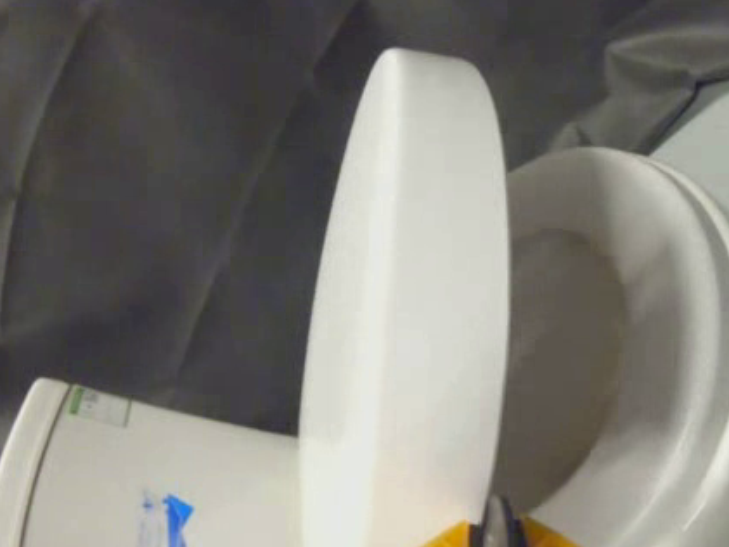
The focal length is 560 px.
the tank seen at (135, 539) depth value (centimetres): 43.4
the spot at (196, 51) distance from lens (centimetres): 86.0
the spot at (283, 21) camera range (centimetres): 86.8
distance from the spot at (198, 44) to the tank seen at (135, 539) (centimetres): 83.4
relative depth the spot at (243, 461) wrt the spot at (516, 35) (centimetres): -31.1
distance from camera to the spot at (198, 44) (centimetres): 85.4
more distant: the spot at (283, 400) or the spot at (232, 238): spot at (283, 400)
